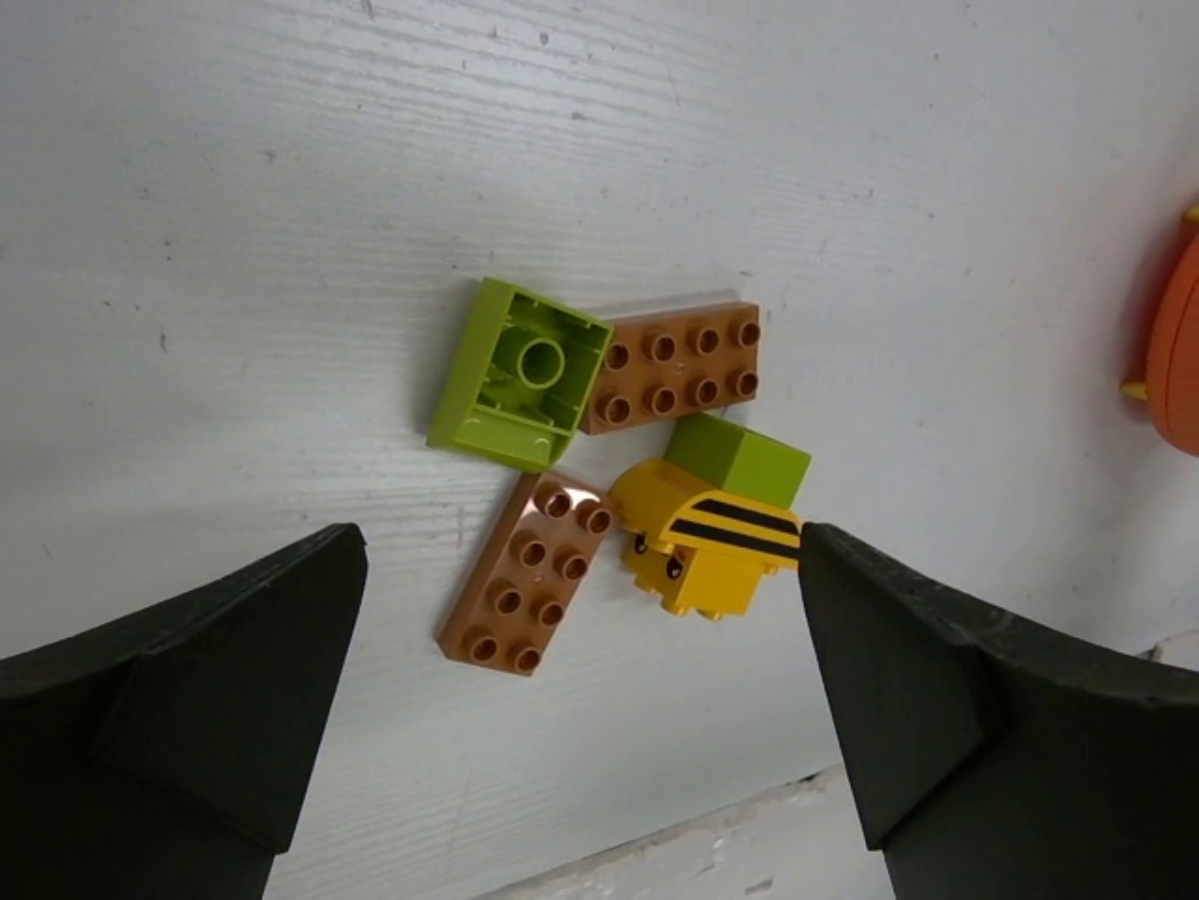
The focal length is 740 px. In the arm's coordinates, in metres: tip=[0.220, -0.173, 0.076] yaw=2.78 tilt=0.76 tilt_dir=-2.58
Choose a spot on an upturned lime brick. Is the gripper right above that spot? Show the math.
Upturned lime brick: at (521, 372)
Going straight down, the gripper lands at: (477, 465)
Offset right in the image ≈ 0.009 m
Offset up in the image ≈ 0.026 m
Image right, in the arm's axes = (cos(yaw), sin(yaw)) = (cos(2.78), sin(2.78)) = (-0.935, 0.354)
Image up, in the arm's axes = (-sin(yaw), cos(yaw)) = (-0.354, -0.935)
Move = offset right * image right + offset up * image up = 0.009 * (-0.935, 0.354) + 0.026 * (-0.354, -0.935) = (-0.018, -0.021) m
Target = tip + move = (0.220, -0.173) + (-0.018, -0.021) = (0.202, -0.194) m
Distance to move = sqrt((-0.018)^2 + (-0.021)^2) = 0.028 m
Lined up (within 0.02 m)? 0.028 >= 0.02, so no
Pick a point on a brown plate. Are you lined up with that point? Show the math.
Brown plate: at (531, 572)
Going straight down, the gripper lands at: (477, 465)
Offset right in the image ≈ 0.016 m
Offset up in the image ≈ -0.038 m
Image right, in the arm's axes = (cos(yaw), sin(yaw)) = (cos(2.78), sin(2.78)) = (-0.935, 0.354)
Image up, in the arm's axes = (-sin(yaw), cos(yaw)) = (-0.354, -0.935)
Move = offset right * image right + offset up * image up = 0.016 * (-0.935, 0.354) + (-0.038) * (-0.354, -0.935) = (-0.002, 0.041) m
Target = tip + move = (0.220, -0.173) + (-0.002, 0.041) = (0.218, -0.132) m
Distance to move = sqrt((-0.002)^2 + 0.041^2) = 0.041 m
Lined up (within 0.02 m)? 0.041 >= 0.02, so no
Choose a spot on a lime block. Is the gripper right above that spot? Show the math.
Lime block: at (740, 456)
Going straight down, the gripper lands at: (477, 465)
Offset right in the image ≈ 0.076 m
Offset up in the image ≈ -0.005 m
Image right, in the arm's axes = (cos(yaw), sin(yaw)) = (cos(2.78), sin(2.78)) = (-0.935, 0.354)
Image up, in the arm's axes = (-sin(yaw), cos(yaw)) = (-0.354, -0.935)
Move = offset right * image right + offset up * image up = 0.076 * (-0.935, 0.354) + (-0.005) * (-0.354, -0.935) = (-0.069, 0.032) m
Target = tip + move = (0.220, -0.173) + (-0.069, 0.032) = (0.151, -0.141) m
Distance to move = sqrt((-0.069)^2 + 0.032^2) = 0.076 m
Lined up (within 0.02 m)? 0.076 >= 0.02, so no
